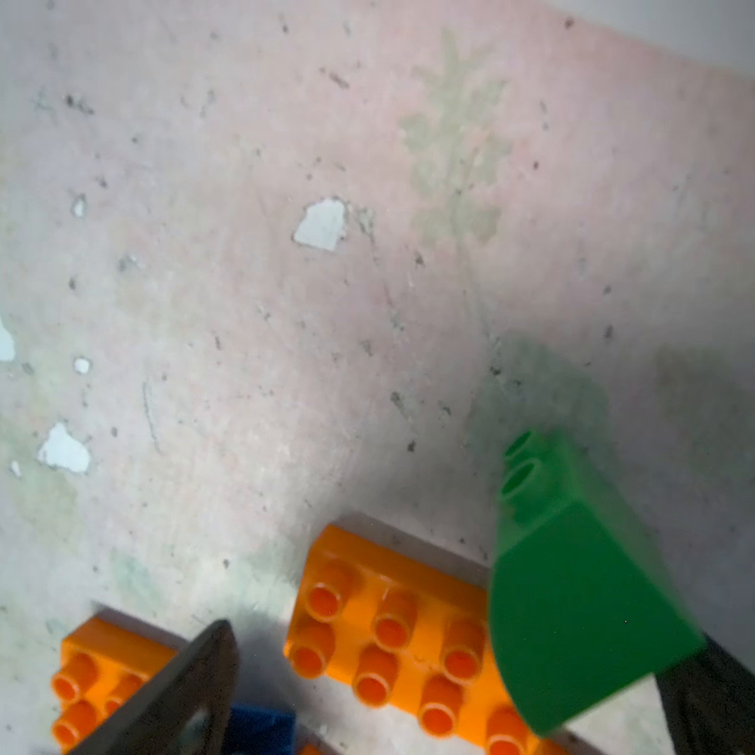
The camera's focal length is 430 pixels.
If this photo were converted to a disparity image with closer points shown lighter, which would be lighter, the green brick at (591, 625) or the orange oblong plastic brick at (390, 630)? The green brick.
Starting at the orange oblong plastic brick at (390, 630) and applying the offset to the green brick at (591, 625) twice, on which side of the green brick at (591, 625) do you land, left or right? Right.
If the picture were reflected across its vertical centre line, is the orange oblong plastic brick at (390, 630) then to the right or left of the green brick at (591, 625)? Right.
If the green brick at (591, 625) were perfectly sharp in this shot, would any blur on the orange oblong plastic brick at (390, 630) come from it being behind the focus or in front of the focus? Behind the focus.
